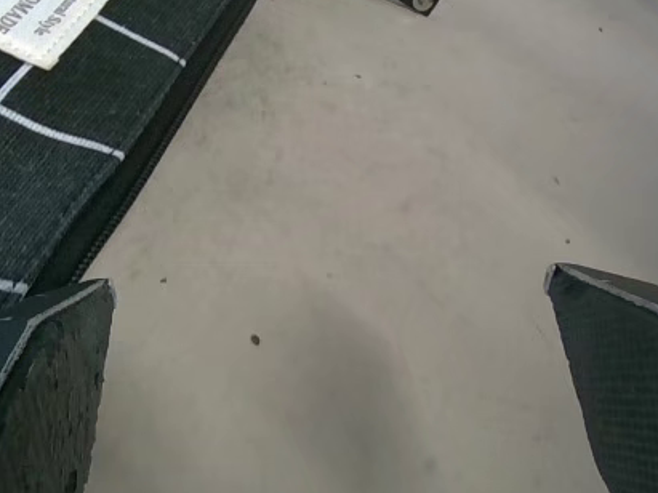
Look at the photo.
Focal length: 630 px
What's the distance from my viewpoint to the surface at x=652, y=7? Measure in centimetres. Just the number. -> 28.3
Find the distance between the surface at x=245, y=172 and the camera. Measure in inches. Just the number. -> 6.1
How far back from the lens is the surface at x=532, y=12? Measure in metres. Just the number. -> 0.247
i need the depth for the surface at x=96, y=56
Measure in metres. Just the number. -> 0.145
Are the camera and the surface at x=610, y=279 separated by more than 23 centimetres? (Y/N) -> N
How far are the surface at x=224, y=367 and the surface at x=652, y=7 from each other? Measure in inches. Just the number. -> 10.1
